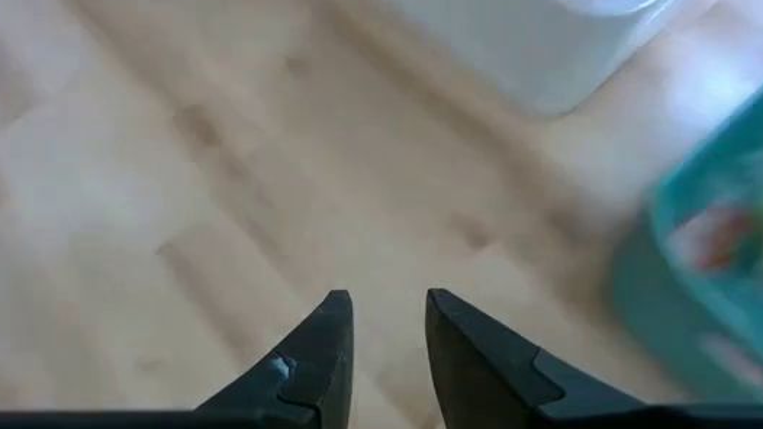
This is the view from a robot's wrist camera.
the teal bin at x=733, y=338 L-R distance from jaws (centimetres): right 10.4
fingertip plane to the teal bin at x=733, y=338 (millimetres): 26
